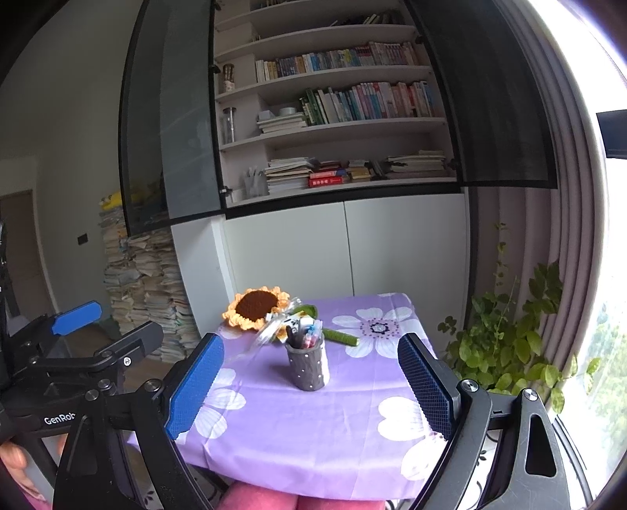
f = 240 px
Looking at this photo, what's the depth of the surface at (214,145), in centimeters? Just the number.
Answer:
89.0
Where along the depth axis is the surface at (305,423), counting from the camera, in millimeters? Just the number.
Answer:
331
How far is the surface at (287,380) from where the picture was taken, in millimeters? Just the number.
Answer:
440
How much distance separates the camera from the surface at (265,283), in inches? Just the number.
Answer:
40.7
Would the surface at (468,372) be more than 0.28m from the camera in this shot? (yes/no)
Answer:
Yes
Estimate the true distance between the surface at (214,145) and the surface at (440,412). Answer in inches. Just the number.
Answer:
43.8
